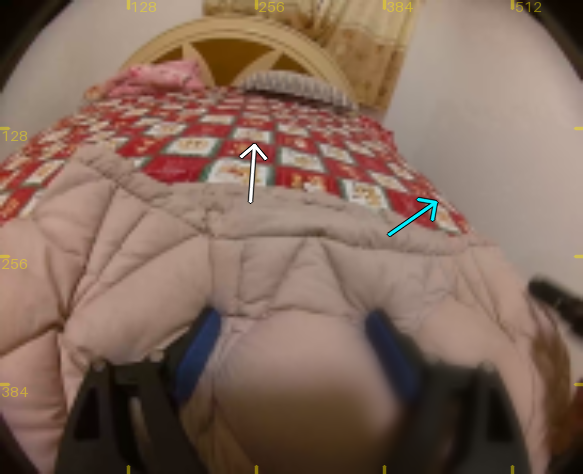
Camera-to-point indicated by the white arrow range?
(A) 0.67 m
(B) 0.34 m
(B) 0.34 m
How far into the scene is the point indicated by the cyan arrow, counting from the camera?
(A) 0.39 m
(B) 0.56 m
(A) 0.39 m
